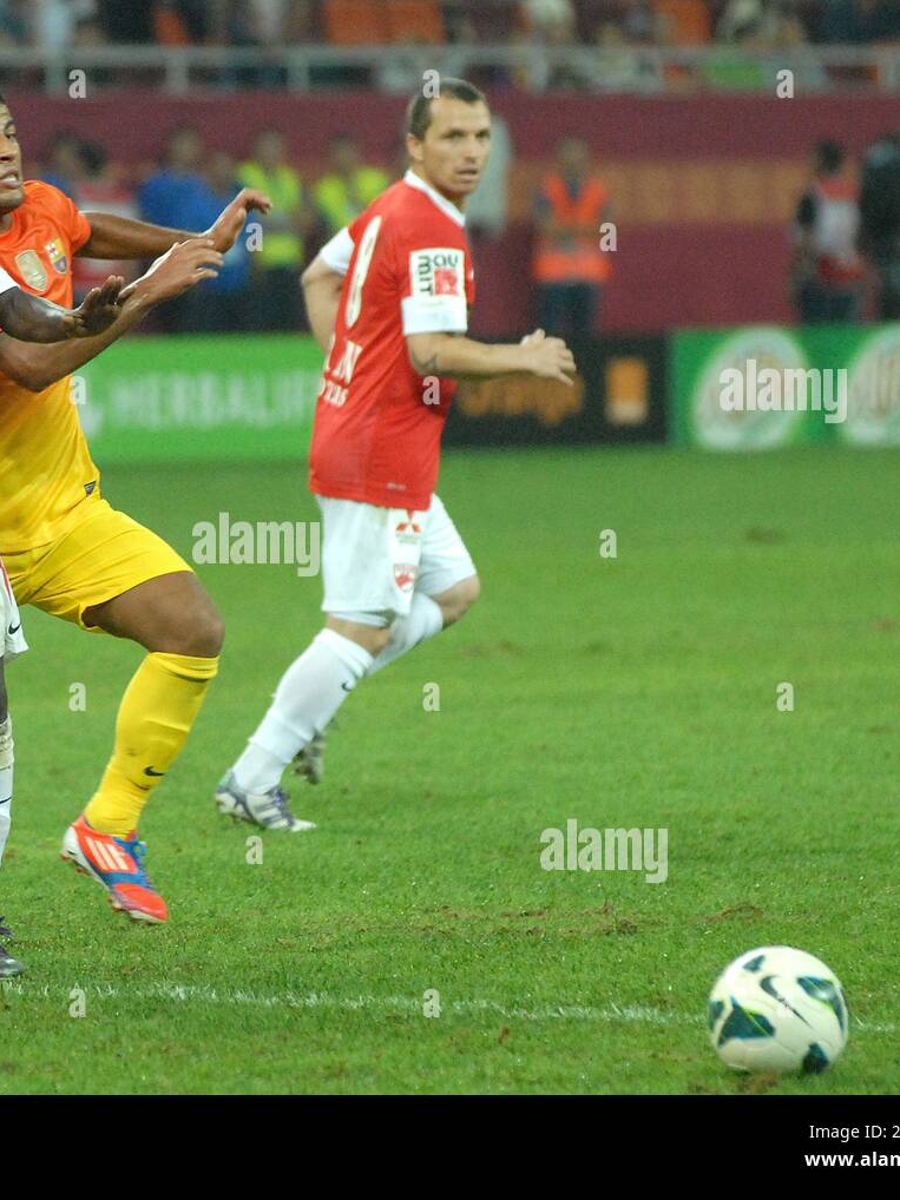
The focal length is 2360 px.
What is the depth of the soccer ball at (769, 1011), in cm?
474.2
